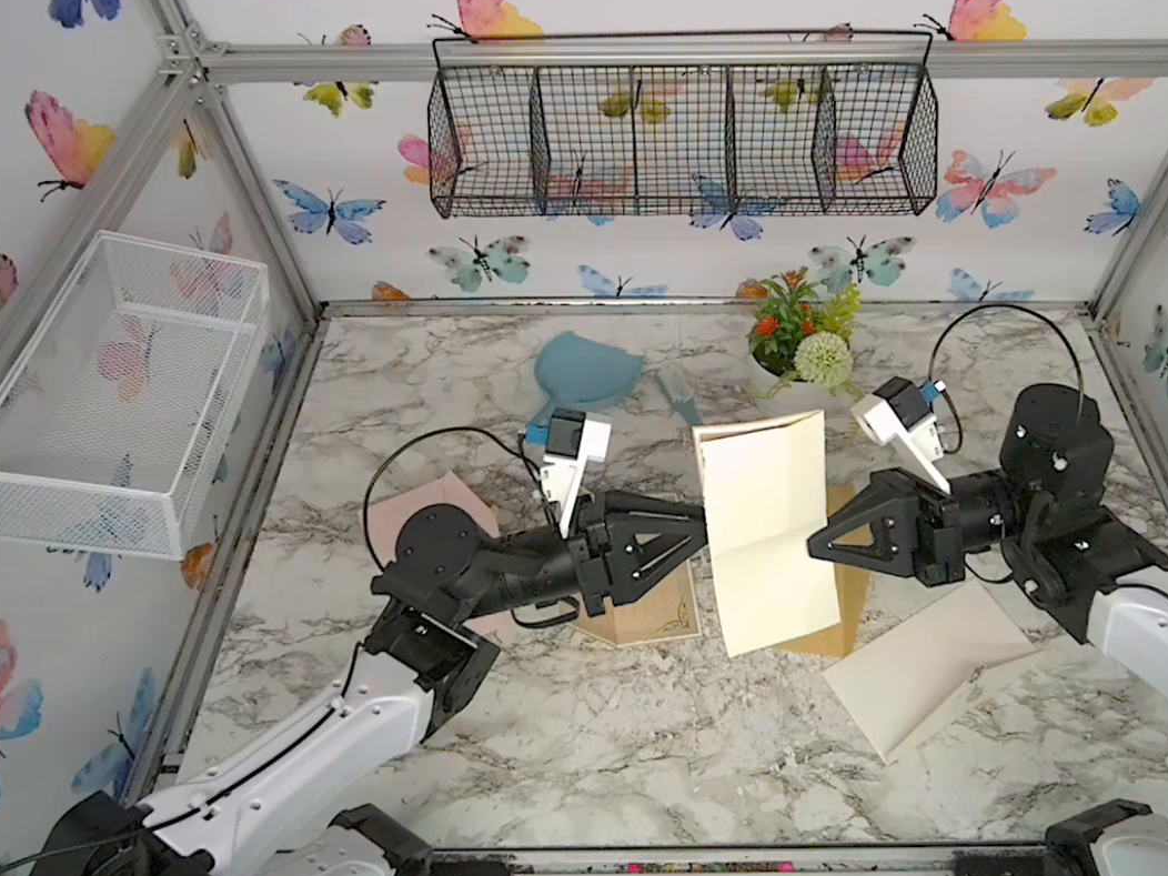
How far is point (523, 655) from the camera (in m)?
0.905
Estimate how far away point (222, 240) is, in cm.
106.7
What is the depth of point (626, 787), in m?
0.824
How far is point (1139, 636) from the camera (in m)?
0.539
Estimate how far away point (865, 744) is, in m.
0.848
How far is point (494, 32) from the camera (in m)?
0.953
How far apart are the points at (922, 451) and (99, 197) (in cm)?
77.7
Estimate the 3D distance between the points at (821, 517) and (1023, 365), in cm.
67.3
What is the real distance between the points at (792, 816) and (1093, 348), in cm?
78.1
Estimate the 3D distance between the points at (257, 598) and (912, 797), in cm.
73.8
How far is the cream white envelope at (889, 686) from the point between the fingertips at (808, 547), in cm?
33.3
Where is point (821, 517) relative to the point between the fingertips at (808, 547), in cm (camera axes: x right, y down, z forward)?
0.8, -2.4, -1.0
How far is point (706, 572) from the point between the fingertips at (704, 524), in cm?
4.1
